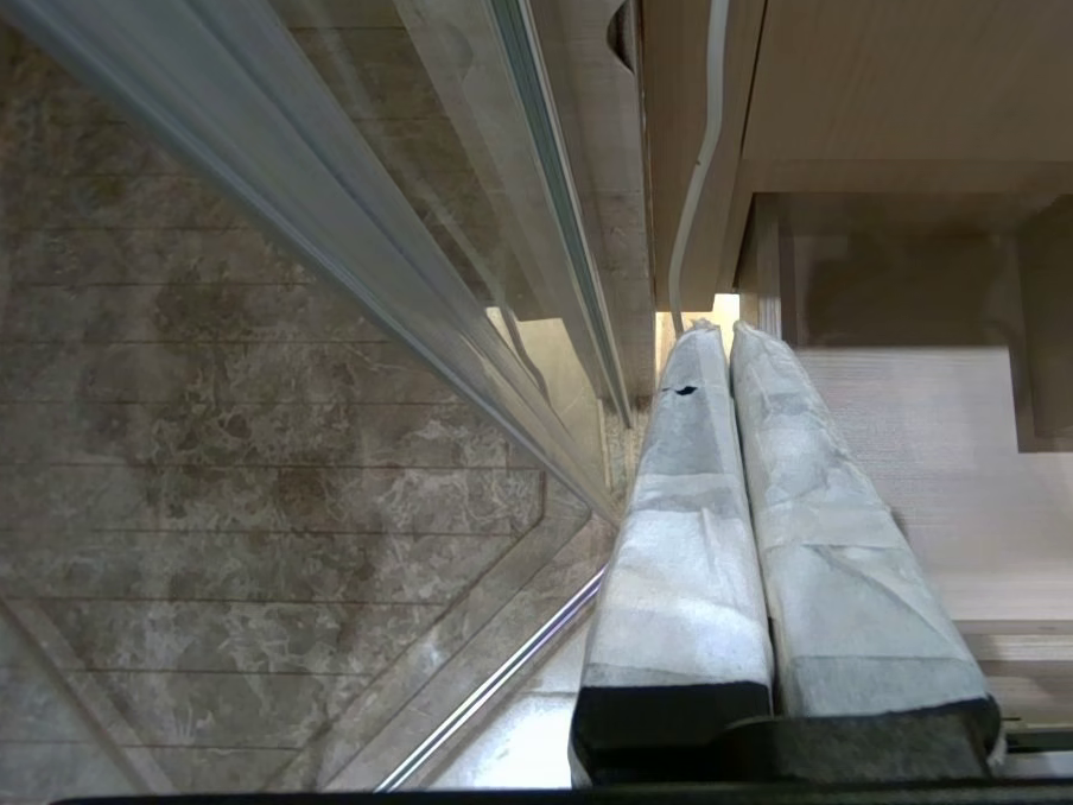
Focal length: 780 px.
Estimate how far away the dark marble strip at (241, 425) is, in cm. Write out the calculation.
Actual size: about 6.5 cm
Opposite edges: (241, 404), (241, 465)
Size in pixels = 465 - 404 = 61 px
Distance from the camera = focal length * actual size / size in pixels = 780 * 6.5 / 61 = 83.1 cm
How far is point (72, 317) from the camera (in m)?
0.856
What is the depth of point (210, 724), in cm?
76.4
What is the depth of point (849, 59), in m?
0.363
